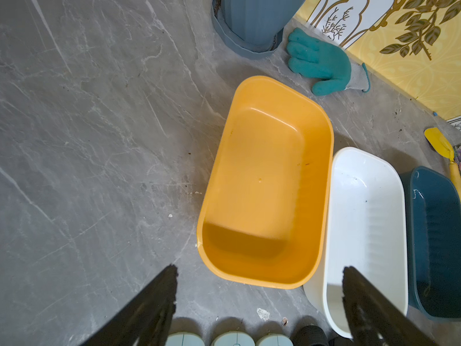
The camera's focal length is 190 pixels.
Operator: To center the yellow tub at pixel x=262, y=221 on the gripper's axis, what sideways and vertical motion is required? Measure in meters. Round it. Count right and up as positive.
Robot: 0.01, -0.11
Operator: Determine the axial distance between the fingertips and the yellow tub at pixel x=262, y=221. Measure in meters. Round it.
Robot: 0.16
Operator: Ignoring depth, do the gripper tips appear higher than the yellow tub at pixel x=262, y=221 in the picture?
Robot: No.
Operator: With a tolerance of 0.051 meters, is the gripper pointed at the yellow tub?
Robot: No.
